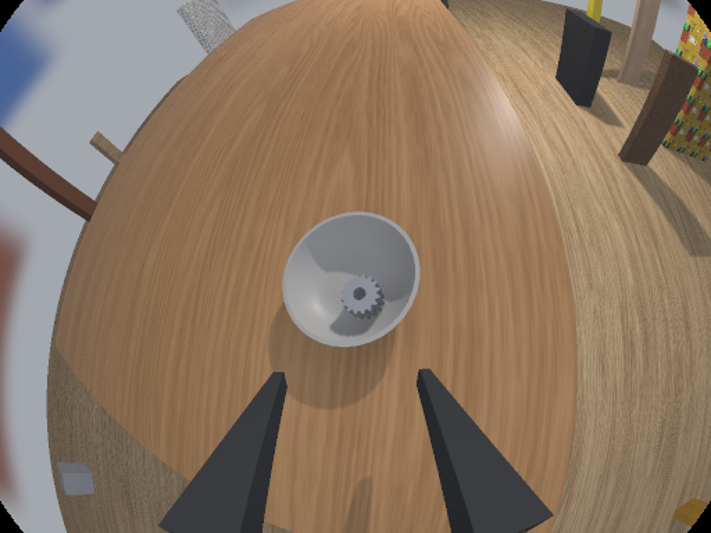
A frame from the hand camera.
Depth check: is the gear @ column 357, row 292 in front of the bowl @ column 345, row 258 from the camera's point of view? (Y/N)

Y.

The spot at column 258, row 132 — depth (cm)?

Approximately 32.5 cm.

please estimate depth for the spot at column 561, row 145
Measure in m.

Approximately 0.867 m.

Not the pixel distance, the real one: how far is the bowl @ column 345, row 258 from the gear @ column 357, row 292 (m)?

Approximately 0.038 m.

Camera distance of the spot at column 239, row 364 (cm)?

Approximately 19.9 cm.

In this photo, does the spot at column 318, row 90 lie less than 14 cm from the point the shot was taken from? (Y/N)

N.

